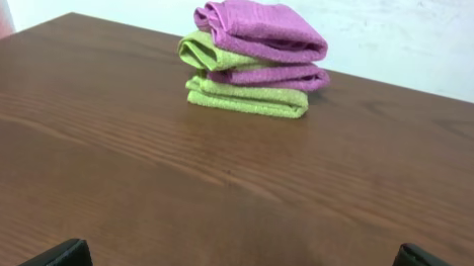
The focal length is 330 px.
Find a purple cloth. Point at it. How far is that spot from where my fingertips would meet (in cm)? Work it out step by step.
Where the fingertips would meet: pixel (236, 258), depth ~ 9.5 cm
Purple cloth: pixel (260, 30), depth ~ 39.2 cm
Forward = object depth - fingertip depth = 39.2 - 9.5 = 29.7 cm
Right of the fingertips ~ 2.6 cm
Down from the fingertips ~ -16.6 cm
Distance = sqrt(forward**2 + right**2 + down**2) = sqrt(29.7**2 + 2.6**2 + (-16.6)**2) = 34.1 cm
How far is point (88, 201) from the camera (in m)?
0.301
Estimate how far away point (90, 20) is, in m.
0.663
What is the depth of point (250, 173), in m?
0.356
